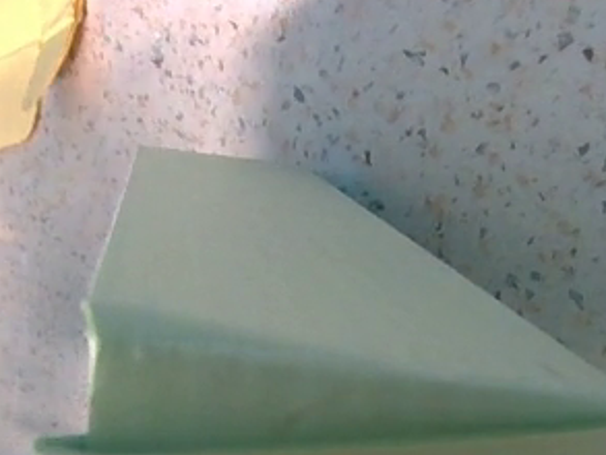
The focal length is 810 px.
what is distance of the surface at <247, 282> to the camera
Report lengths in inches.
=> About 2.5 inches.
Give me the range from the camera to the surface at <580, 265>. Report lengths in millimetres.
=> Depth: 154 millimetres.
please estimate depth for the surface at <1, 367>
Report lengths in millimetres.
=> Roughly 426 millimetres.
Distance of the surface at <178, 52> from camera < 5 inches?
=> No.
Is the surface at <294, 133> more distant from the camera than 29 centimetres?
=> No.
